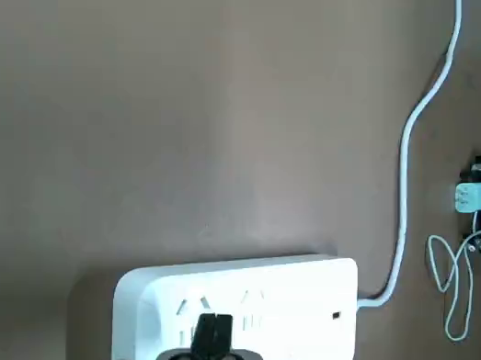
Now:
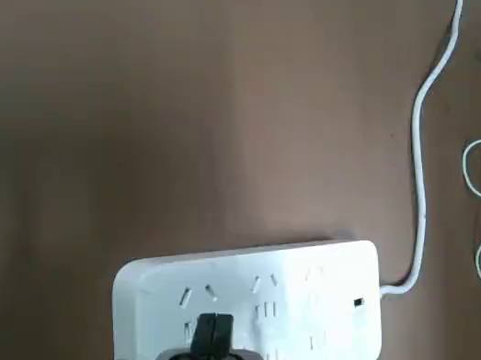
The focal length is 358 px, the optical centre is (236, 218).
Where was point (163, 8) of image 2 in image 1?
[178, 30]
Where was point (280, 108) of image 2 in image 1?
[278, 128]
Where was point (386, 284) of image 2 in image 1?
[363, 297]
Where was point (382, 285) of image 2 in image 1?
[359, 298]
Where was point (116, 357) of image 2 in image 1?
[114, 359]
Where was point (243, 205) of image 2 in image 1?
[237, 219]
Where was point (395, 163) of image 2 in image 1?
[381, 183]
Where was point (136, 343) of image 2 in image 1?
[135, 347]
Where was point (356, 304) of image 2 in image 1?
[334, 317]
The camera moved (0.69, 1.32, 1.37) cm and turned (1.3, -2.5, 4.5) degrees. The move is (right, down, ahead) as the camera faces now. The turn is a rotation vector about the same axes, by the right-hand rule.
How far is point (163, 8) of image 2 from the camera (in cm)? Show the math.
In image 1: (178, 30)
Lens distortion: small
Without the rotation = (178, 30) rotated by (-1.3, 2.5, -4.5) degrees = (181, 46)
Parallax in y = 46 - 8 = 38 px
Pixels from centre = 46 - 218 = -172 px
Depth = (focal length * move down - pixels from centre * move ahead) / parallax = (358 * 1.32 - (-172) * 1.37) / 38 = (472.56 - (-235.64)) / 38 = 708.2 / 38 = 18.6 cm
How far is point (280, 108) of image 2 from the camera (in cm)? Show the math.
In image 1: (278, 128)
Lens distortion: small
Without the rotation = (278, 128) rotated by (-1.3, 2.5, -4.5) degrees = (287, 132)
Parallax in y = 132 - 108 = 24 px
Pixels from centre = 132 - 218 = -86 px
Depth = (focal length * move down - pixels from centre * move ahead) / parallax = (358 * 1.32 - (-86) * 1.37) / 24 = (472.56 - (-117.82)) / 24 = 590.38 / 24 = 24.6 cm
